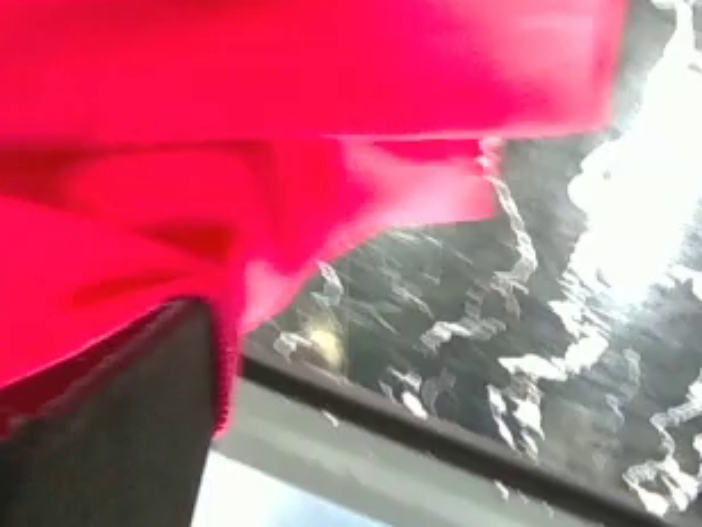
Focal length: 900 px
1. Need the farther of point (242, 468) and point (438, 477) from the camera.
point (242, 468)
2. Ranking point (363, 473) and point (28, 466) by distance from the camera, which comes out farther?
point (363, 473)
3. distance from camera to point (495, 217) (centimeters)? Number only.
25.3
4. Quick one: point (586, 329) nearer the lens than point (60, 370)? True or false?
False.
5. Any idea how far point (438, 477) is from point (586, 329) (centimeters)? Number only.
17.7
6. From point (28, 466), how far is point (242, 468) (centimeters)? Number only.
47.1
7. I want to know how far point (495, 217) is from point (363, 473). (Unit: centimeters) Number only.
24.8
